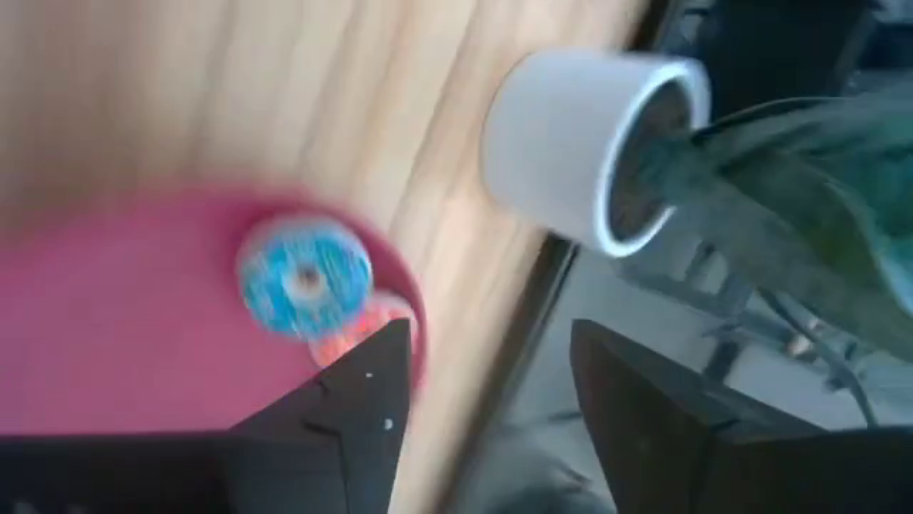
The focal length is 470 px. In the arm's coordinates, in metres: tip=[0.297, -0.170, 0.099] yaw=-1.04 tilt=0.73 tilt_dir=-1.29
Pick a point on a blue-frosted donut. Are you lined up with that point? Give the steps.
Blue-frosted donut: at (303, 280)
Where the gripper would land if it went straight down: (320, 216)
Error right in the image ≈ -0.012 m
Error up in the image ≈ -0.021 m
Image right, in the arm's axes = (cos(yaw), sin(yaw)) = (cos(-1.04), sin(-1.04)) = (0.506, -0.862)
Image up, in the arm's axes = (-sin(yaw), cos(yaw)) = (0.862, 0.506)
Move = error right × image right + error up × image up = -0.012 × (0.506, -0.862) + (-0.021) × (0.862, 0.506) = (-0.024, 0.000) m
Goal = tip + move = (0.297, -0.170) + (-0.024, 0.000) = (0.273, -0.170) m
Distance to move = √((-0.024)² + 0.000²) = 0.024 m
Lined up (within 0.02 m)? 0.024 ≥ 0.02, so no
